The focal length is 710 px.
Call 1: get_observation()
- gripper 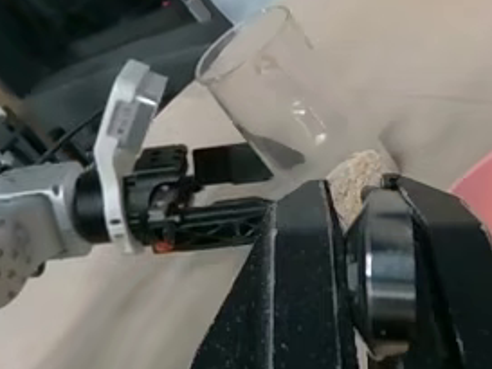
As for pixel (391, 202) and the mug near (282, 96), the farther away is the mug near (282, 96).
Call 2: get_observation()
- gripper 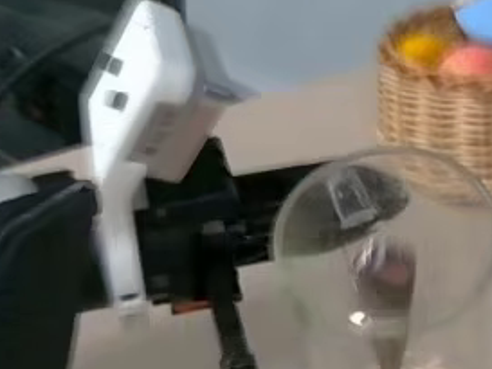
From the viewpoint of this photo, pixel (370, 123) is six hundred fifty-one millimetres away.
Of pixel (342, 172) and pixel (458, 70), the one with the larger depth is pixel (458, 70).
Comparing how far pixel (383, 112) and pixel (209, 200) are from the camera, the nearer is pixel (209, 200).
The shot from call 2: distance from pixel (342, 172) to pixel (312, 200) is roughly sixteen millimetres
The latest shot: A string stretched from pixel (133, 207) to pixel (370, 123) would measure four hundred thirty-five millimetres.
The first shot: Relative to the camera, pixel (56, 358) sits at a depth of five hundred twenty-eight millimetres.
